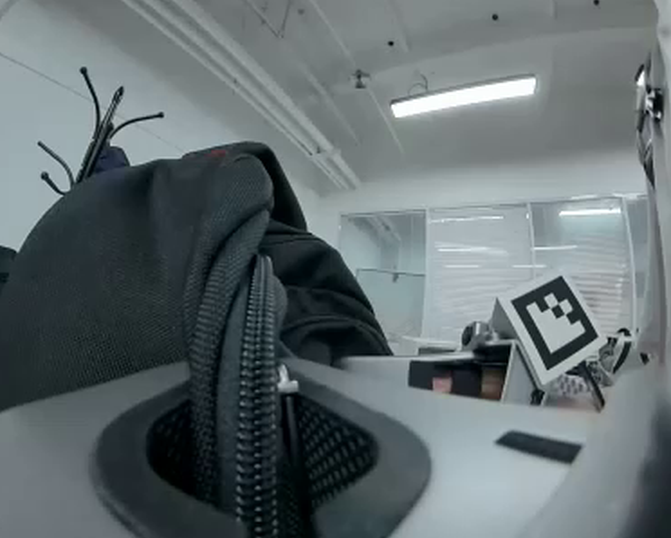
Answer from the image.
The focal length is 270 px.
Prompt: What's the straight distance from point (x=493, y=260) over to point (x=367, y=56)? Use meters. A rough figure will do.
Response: 2.6

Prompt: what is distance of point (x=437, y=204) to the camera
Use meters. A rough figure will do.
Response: 3.3

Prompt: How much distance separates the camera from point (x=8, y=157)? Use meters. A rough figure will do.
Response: 0.6

